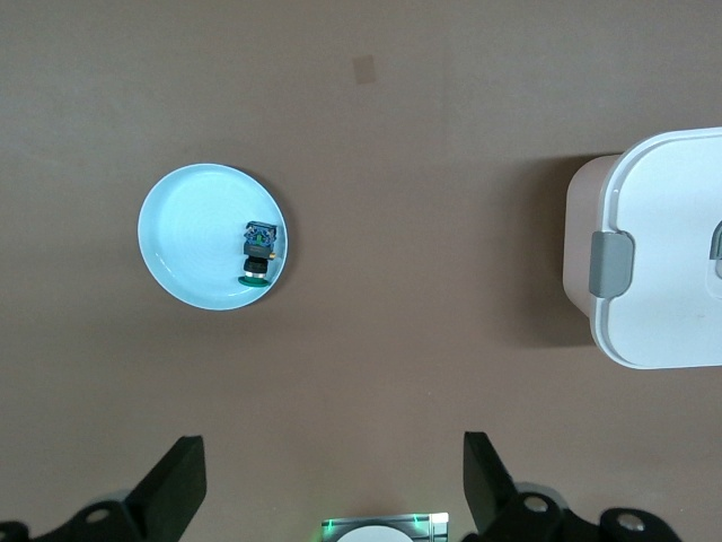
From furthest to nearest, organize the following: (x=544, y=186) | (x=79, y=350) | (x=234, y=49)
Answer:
(x=79, y=350) > (x=544, y=186) > (x=234, y=49)

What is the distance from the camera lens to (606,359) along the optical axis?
0.612 m

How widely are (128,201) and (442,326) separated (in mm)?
438

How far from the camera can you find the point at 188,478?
137mm

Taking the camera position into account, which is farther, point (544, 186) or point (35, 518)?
point (35, 518)

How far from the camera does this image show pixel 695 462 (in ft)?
2.159

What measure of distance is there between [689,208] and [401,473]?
506mm

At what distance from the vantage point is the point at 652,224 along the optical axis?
1.340 ft

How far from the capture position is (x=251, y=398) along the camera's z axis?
621 mm

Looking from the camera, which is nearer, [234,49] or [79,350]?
[234,49]

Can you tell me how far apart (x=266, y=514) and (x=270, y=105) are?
1.951ft

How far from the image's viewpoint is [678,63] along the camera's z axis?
1.681ft

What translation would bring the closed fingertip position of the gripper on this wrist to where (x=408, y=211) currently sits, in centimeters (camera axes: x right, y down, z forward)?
(6.6, -14.3, 39.0)

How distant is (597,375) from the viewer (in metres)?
0.618

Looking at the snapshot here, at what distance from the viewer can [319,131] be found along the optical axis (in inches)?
20.78

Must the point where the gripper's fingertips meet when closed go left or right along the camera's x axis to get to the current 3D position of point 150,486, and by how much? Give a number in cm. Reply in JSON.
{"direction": "left", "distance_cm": 4.7}

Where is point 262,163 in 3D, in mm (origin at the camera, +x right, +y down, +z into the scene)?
(-126, -138, 537)

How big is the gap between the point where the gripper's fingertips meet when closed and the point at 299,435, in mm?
510

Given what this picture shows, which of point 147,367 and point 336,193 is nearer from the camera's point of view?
point 336,193

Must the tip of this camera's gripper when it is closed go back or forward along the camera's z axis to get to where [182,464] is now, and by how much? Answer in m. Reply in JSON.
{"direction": "back", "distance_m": 0.033}

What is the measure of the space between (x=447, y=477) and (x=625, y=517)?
2.035 feet

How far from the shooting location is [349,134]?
0.529 m

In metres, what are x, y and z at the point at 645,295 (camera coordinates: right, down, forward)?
(0.276, 0.019, 0.426)

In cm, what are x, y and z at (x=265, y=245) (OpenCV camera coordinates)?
(-12.1, -3.7, 53.5)

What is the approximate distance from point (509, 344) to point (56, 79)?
0.656 meters

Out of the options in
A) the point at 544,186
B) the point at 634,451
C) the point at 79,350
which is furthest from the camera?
the point at 634,451

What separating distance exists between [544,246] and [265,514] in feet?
1.879
